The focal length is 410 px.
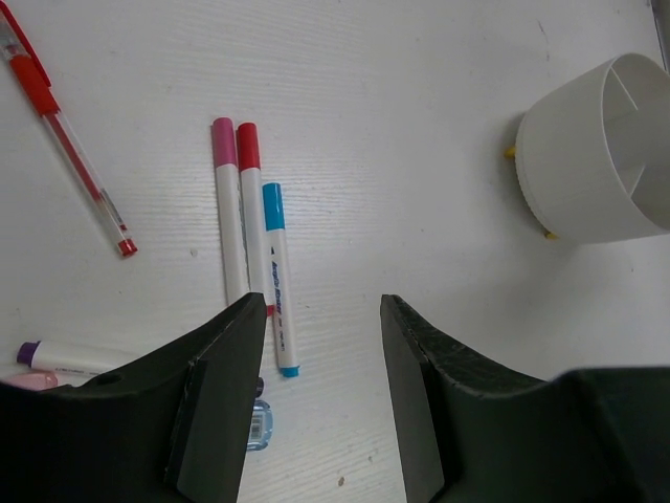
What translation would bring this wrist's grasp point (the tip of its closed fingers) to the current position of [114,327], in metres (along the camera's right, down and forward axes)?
(-0.113, 0.021, 0.067)

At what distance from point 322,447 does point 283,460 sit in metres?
0.027

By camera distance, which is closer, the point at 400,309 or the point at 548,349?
the point at 400,309

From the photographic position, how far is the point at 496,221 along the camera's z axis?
36.3cm

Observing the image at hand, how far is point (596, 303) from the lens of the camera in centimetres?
41.4

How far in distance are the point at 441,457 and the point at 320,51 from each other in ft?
0.990

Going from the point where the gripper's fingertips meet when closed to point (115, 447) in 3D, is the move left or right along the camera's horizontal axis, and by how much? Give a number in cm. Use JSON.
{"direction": "left", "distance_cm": 2.4}

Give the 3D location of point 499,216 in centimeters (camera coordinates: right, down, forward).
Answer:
(14.5, -3.7, 36.6)

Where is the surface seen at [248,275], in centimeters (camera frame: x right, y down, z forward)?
(-5.4, 1.1, 24.8)

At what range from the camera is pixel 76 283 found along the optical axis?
21.2cm

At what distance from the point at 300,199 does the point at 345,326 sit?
0.300 ft

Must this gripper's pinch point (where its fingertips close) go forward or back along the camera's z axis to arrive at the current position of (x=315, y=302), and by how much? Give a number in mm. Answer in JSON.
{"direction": "forward", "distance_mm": 123}

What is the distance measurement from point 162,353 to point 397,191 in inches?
9.92

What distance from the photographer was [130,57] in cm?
24.0

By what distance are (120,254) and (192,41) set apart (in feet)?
0.468

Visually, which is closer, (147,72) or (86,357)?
(86,357)

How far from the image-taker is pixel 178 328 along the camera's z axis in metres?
0.231

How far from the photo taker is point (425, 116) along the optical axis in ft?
1.118

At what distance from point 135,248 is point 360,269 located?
0.475 ft

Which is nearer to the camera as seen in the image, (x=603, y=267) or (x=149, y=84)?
(x=149, y=84)

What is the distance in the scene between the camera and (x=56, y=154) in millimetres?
215

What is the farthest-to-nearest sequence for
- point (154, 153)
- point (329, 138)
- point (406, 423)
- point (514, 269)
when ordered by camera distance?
point (514, 269) > point (329, 138) > point (154, 153) > point (406, 423)

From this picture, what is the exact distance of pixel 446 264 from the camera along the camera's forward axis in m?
0.329

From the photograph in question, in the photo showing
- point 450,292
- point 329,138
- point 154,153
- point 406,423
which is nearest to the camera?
point 406,423

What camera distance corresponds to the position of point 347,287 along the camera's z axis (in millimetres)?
285

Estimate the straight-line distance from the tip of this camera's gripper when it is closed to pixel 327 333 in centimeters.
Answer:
12.8

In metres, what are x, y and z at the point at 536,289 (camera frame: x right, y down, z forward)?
(0.183, 0.030, 0.375)
